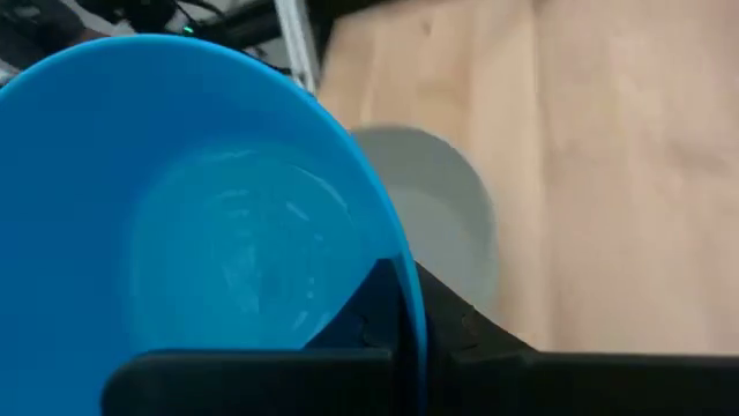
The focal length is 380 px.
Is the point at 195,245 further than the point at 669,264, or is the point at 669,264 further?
the point at 669,264

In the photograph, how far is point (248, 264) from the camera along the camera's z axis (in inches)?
5.58

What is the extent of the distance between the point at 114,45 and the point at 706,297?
0.842 feet

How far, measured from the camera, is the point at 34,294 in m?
0.13

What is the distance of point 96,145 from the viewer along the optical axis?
0.12 meters

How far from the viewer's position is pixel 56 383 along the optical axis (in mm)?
131

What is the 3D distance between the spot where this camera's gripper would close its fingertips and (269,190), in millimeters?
58

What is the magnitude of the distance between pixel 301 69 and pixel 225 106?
315mm

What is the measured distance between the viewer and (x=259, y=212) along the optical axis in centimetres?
13.9

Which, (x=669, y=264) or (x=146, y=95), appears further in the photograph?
(x=669, y=264)

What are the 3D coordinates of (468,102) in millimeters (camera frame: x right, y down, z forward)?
(82, -86, 299)

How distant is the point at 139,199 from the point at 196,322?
5.2cm

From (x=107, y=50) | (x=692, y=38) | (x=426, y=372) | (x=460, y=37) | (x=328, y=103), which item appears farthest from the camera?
(x=328, y=103)

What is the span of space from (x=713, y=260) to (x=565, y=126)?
113mm

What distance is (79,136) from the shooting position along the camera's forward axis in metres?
0.12

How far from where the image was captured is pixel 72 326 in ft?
0.45

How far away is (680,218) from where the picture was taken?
0.20 m

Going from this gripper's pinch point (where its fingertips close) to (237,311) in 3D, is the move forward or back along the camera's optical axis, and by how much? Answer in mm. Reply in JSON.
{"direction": "forward", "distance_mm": 33}

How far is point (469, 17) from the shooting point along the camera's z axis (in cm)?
34.8

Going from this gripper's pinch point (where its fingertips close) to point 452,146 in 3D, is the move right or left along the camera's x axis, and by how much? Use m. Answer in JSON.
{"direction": "right", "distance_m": 0.037}

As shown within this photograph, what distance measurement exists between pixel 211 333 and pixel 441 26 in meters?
0.34

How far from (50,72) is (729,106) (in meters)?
0.32

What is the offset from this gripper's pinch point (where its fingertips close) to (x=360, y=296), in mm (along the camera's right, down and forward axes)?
(-12, 0, -30)

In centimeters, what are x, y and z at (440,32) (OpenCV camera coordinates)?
(7.1, -16.9, 35.5)

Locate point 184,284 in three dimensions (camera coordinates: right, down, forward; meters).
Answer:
(-0.072, 0.029, 0.147)

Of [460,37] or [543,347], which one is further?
[460,37]

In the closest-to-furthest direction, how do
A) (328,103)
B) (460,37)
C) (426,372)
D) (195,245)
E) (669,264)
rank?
(426,372), (195,245), (669,264), (460,37), (328,103)
